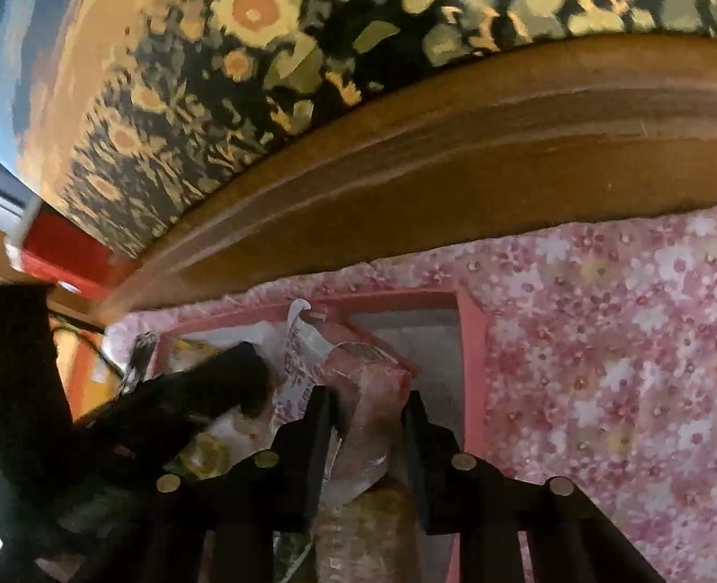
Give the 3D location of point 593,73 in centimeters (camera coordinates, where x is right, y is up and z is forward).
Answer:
(7.7, 7.5, 7.0)

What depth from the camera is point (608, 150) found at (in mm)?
78

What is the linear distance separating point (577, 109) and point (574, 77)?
0.014 metres

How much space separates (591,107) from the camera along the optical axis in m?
0.073

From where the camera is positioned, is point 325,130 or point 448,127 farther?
point 325,130

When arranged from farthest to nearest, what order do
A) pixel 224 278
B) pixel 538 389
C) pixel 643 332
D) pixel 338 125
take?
pixel 224 278, pixel 338 125, pixel 538 389, pixel 643 332

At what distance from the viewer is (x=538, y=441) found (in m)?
0.102

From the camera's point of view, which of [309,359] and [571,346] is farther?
[309,359]

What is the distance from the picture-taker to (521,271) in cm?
11.7

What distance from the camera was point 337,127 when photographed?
130 mm

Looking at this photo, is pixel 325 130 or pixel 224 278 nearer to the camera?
pixel 325 130

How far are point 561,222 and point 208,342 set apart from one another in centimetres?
24.2

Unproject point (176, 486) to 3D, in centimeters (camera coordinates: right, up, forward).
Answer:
(-4.5, -4.6, 6.0)

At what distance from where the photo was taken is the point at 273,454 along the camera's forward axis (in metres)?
0.078

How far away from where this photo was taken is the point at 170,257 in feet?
0.718

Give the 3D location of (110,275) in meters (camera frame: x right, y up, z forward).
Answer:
(-0.432, 0.036, 0.453)

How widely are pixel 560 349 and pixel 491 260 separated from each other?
0.045m

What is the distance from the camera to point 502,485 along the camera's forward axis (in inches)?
2.50

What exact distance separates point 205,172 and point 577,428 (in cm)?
22.2

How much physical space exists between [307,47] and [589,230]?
0.127 metres

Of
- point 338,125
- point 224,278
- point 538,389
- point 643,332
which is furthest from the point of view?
point 224,278

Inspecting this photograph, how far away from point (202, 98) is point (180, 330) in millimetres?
197

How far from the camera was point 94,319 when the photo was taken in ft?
1.626
